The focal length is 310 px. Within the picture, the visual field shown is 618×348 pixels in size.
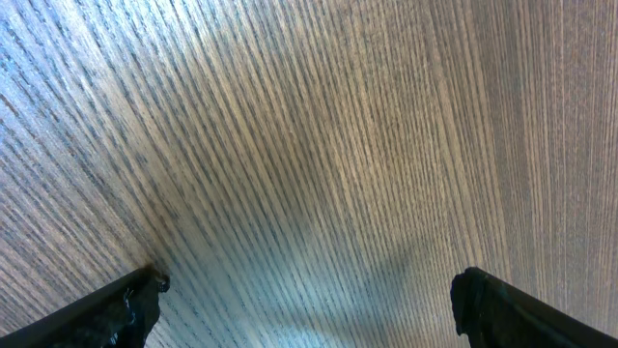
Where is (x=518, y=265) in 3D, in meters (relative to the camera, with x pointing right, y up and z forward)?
(0.105, -0.046, 0.156)

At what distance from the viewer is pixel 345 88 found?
3.91 inches

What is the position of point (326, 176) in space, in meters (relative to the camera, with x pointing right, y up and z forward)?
(0.006, -0.001, 0.107)

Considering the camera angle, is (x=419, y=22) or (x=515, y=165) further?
(x=515, y=165)

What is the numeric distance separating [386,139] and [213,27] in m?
0.065

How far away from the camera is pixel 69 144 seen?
0.267 ft

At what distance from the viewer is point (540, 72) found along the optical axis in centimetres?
12.1

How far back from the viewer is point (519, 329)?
0.230ft

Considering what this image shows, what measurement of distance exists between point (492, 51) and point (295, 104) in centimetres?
7.5

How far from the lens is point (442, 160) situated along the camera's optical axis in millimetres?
120

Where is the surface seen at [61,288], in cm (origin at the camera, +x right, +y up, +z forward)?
(-7.4, -3.4, 9.2)

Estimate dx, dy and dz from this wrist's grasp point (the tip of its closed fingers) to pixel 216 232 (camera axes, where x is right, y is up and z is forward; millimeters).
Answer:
(-29, 15, 6)

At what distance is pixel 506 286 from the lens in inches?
3.10

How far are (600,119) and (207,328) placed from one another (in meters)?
0.189

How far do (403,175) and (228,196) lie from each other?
63 mm

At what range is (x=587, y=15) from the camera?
4.73 inches

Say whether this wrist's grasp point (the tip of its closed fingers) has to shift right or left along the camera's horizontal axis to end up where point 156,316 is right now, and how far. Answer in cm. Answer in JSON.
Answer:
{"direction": "left", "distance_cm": 4.6}

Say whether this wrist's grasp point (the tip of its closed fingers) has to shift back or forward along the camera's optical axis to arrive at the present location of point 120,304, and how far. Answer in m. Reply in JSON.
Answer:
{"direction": "back", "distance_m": 0.018}

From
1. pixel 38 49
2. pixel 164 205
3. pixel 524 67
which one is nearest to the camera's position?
pixel 38 49

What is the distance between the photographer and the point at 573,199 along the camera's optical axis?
0.153 m

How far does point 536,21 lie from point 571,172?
0.075 meters

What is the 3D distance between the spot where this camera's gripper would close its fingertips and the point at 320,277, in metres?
0.026

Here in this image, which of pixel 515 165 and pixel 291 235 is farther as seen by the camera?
pixel 515 165

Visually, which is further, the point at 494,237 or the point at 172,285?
the point at 494,237

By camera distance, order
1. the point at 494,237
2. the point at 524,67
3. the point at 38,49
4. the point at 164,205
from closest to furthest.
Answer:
the point at 38,49, the point at 164,205, the point at 524,67, the point at 494,237

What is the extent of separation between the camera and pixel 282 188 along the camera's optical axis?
10.4 cm
